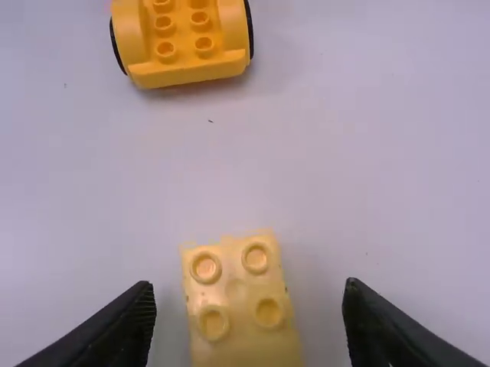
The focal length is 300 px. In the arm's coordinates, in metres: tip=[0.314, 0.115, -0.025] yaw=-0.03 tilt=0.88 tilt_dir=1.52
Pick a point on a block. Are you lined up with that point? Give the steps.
Block: at (240, 313)
Going straight down, the gripper lands at: (248, 296)
Offset right in the picture ≈ -0.002 m
Offset up in the picture ≈ -0.005 m
Picture right, in the arm's axes = (cos(yaw), sin(yaw)) = (cos(-0.03), sin(-0.03)) = (1.000, -0.030)
Picture up, in the arm's axes = (-sin(yaw), cos(yaw)) = (0.030, 1.000)
Move = offset right * picture right + offset up * picture up = -0.002 * (1.000, -0.030) + (-0.005) * (0.030, 1.000) = (-0.002, -0.005) m
Target = tip + move = (0.314, 0.115) + (-0.002, -0.005) = (0.312, 0.110) m
Distance to move = sqrt((-0.002)^2 + (-0.005)^2) = 0.005 m
Lined up (within 0.02 m)? 0.005 < 0.02, so yes
